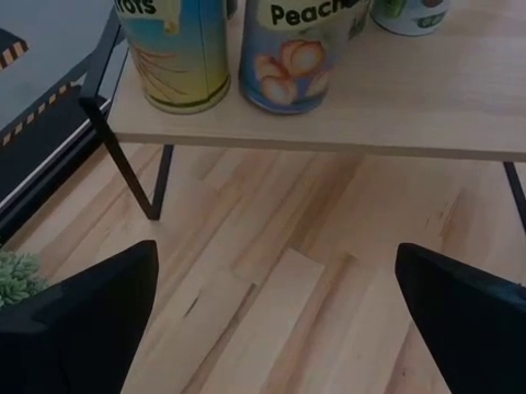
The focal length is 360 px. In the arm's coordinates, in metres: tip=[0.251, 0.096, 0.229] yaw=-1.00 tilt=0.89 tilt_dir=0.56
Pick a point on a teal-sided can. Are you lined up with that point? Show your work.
Teal-sided can: at (296, 29)
Where the gripper would land, going straight down: (264, 359)
Gap right in the picture ≈ 0.015 m
Gap up in the picture ≈ 0.144 m
Picture right, in the arm's axes = (cos(yaw), sin(yaw)) = (cos(-1.00), sin(-1.00)) = (0.540, -0.841)
Picture up, in the arm's axes = (-sin(yaw), cos(yaw)) = (0.841, 0.540)
Move = gap right × picture right + gap up × picture up = 0.015 × (0.540, -0.841) + 0.144 × (0.841, 0.540) = (0.129, 0.065) m
Target = tip + move = (0.251, 0.096) + (0.129, 0.065) = (0.380, 0.161) m
Distance to move = √(0.129² + 0.065²) = 0.144 m
Lined up (within 0.02 m)? 0.144 ≥ 0.02, so no
